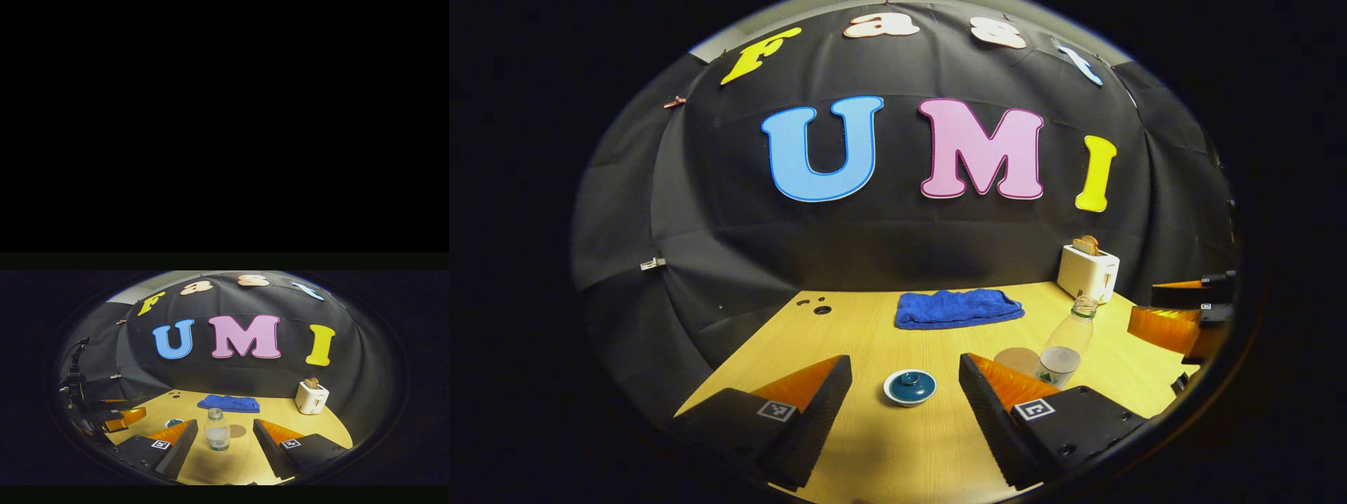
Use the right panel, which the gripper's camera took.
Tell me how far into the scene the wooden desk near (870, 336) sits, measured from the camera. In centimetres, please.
49 centimetres
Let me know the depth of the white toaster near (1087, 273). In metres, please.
0.48 metres
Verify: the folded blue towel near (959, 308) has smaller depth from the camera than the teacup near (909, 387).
no
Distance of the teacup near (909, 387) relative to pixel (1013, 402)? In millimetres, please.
244 millimetres
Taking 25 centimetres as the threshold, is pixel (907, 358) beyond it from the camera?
yes
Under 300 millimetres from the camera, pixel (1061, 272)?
no
